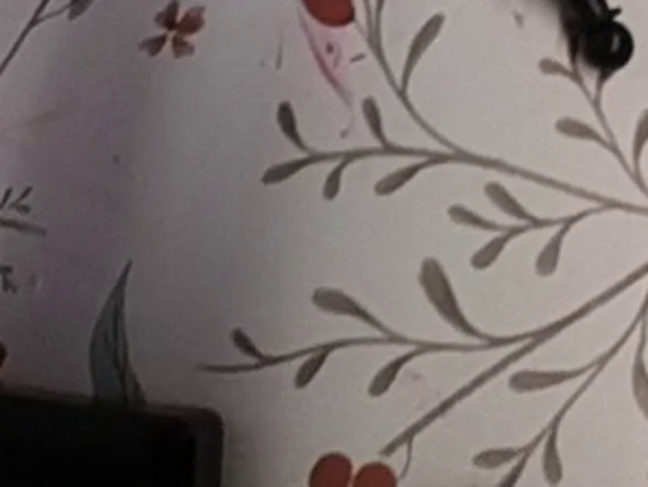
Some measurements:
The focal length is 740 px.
please estimate depth for point <472, 101>
1) 2 in
2) 4 in
2) 4 in
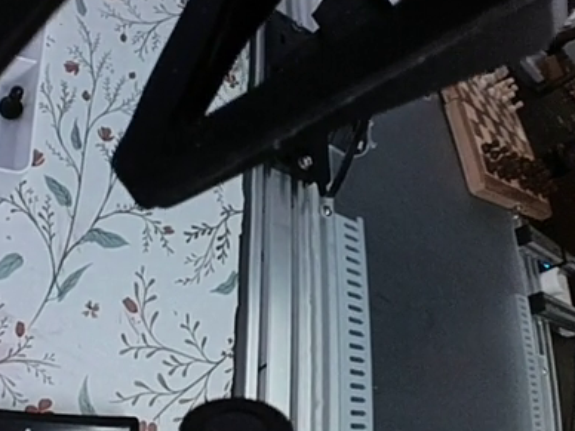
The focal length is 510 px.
please estimate depth for point <2, 282>
1) 10 in
2) 33 in
3) 62 in
4) 18 in
1) 10 in
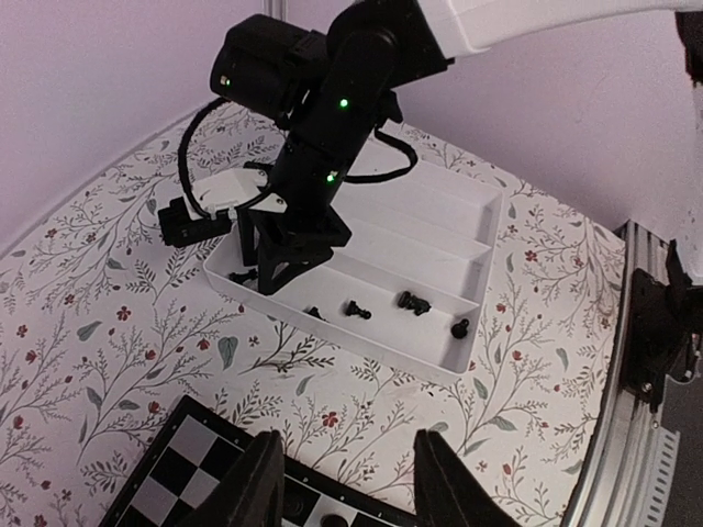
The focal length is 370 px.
please estimate depth for point <208, 63>
1) 22 in
2) 15 in
1) 22 in
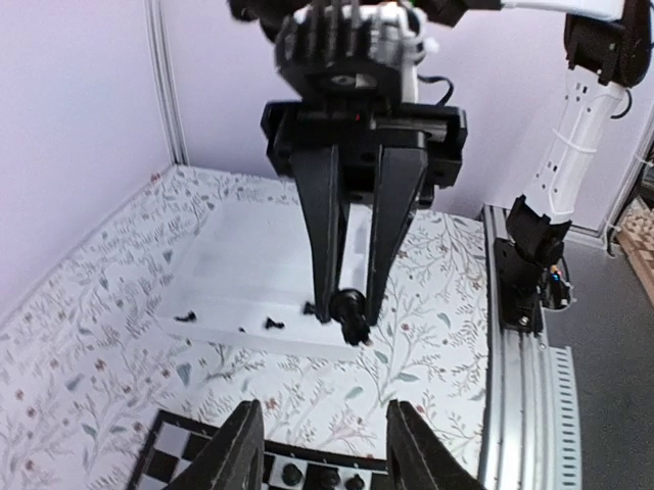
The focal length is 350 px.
please estimate depth for point <50, 186>
1) 6 in
2) 19 in
3) 35 in
4) 10 in
2) 19 in
